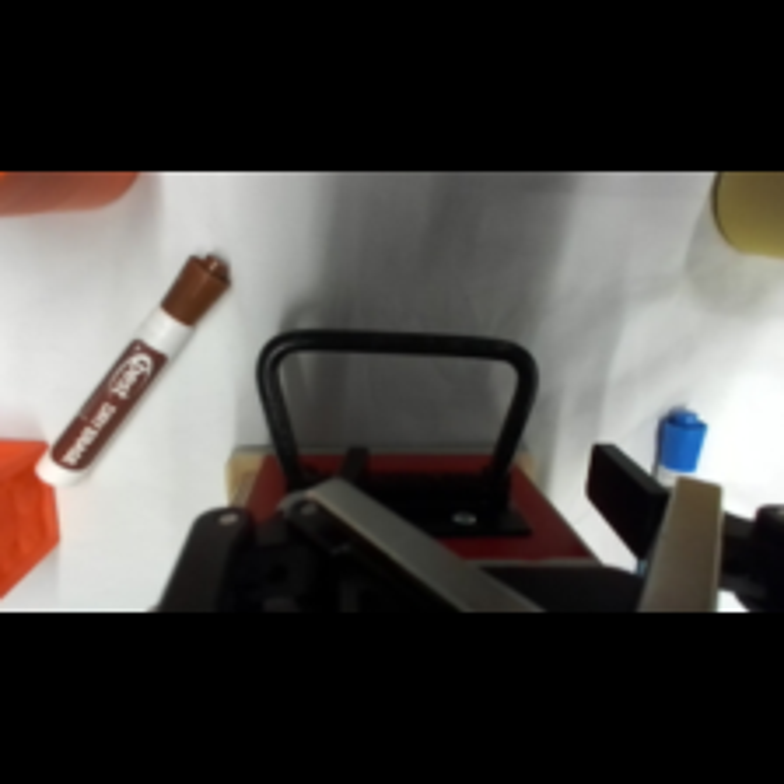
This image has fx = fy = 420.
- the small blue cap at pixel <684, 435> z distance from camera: 21.8 cm
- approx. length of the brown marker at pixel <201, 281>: 12.5 cm
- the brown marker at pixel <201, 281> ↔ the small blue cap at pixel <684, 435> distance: 24.3 cm
